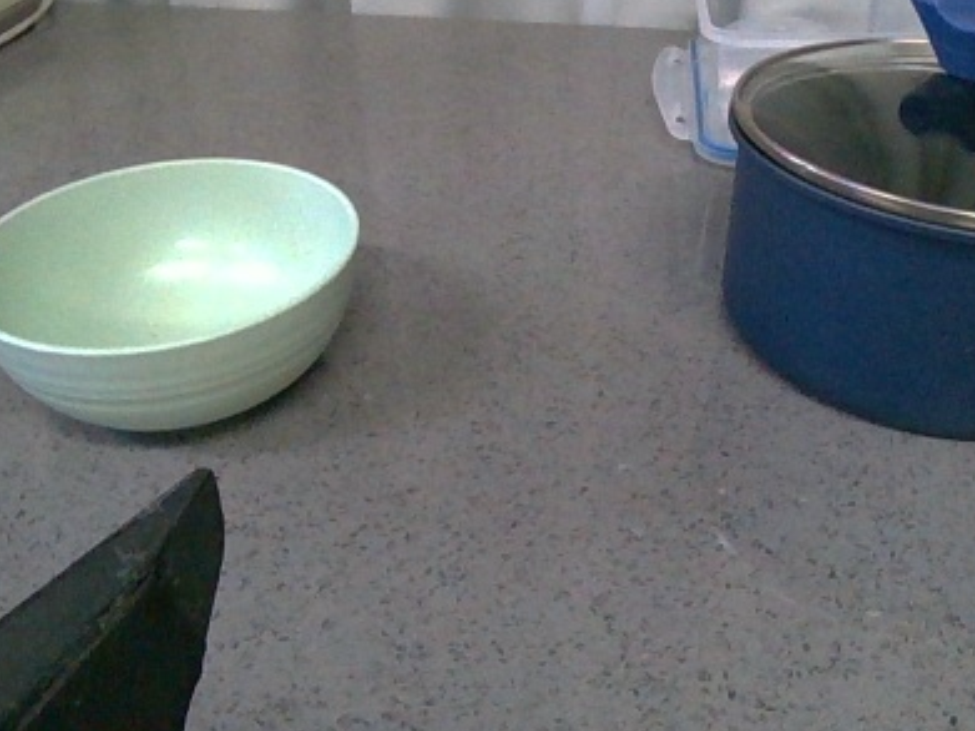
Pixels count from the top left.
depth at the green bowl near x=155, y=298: 0.403 m
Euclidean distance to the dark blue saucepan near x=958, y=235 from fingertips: 0.239 m
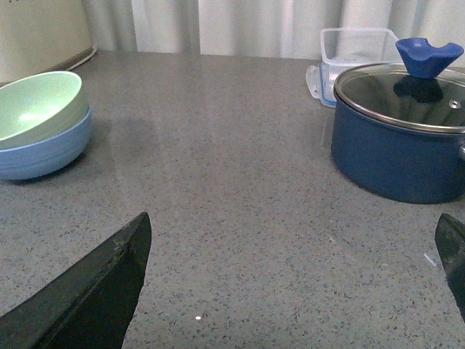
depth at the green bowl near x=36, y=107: 0.436 m
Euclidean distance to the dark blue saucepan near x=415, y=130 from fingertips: 0.240 m
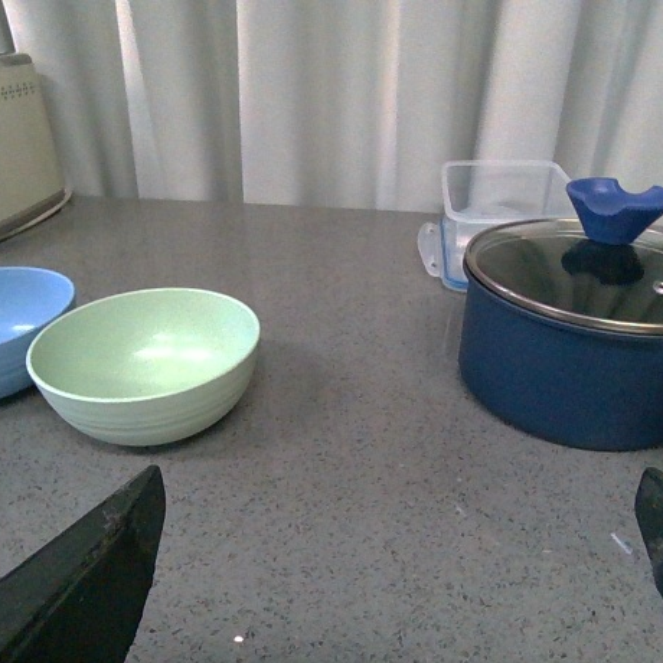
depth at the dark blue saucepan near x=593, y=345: 0.310 m
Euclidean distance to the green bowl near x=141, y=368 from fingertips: 0.340 m
